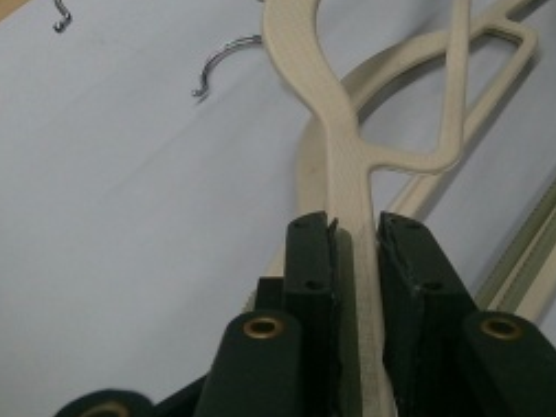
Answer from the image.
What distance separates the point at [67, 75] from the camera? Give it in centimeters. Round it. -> 31 cm
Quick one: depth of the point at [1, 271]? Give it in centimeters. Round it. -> 24 cm
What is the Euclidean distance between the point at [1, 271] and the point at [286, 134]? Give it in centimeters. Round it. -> 16 cm
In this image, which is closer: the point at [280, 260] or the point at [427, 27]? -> the point at [280, 260]
